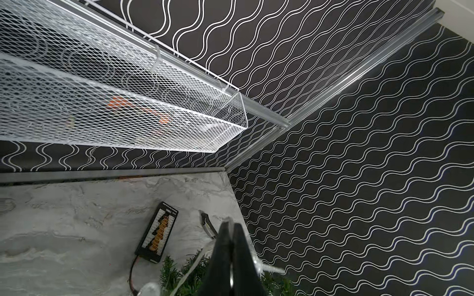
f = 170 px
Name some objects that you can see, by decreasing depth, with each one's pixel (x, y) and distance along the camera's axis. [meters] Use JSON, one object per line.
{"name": "black rectangular box", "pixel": [151, 245], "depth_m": 0.455}
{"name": "orange object", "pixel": [164, 119], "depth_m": 0.227}
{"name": "orange object", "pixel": [116, 102], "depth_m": 0.173}

